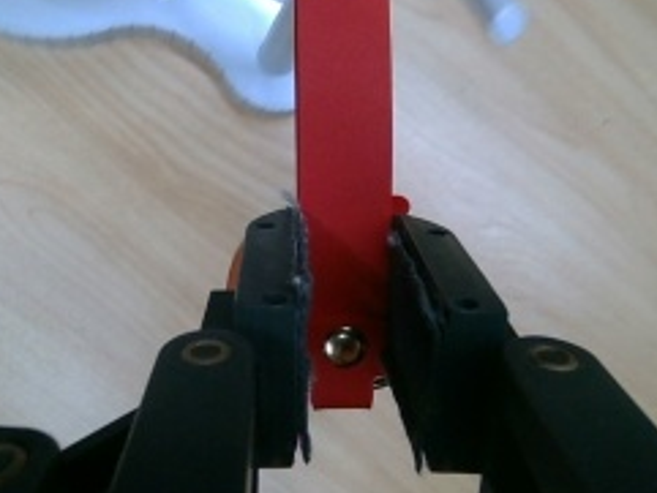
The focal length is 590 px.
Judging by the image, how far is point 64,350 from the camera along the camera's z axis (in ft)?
0.979

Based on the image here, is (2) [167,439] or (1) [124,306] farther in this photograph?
(1) [124,306]

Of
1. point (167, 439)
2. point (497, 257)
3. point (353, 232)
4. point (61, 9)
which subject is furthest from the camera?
point (497, 257)

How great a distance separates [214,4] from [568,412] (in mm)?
295

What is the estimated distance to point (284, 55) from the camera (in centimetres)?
29.3

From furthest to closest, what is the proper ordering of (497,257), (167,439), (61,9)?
(497,257) → (61,9) → (167,439)

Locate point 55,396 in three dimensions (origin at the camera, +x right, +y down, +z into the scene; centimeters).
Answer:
(-14.1, 7.8, 29.9)

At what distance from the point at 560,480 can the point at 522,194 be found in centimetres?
31.7

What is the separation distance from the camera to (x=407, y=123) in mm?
337

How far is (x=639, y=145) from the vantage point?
14.64 inches

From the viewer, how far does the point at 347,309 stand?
9.6 cm

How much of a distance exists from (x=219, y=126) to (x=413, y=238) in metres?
0.241

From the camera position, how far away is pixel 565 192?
36.2cm

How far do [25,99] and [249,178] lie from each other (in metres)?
0.120

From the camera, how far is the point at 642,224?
1.229 feet

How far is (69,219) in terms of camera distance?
0.297m

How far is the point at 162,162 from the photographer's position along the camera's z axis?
0.306 metres

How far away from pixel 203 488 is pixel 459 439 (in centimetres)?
3.7

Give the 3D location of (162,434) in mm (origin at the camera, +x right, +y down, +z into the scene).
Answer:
(-16, 18, 56)

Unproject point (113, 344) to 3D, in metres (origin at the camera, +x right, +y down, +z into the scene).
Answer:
(-0.112, 0.051, 0.304)

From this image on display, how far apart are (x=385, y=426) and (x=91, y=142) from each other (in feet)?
0.732

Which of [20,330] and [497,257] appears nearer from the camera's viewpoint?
[20,330]

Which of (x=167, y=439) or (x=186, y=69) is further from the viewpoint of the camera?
(x=186, y=69)
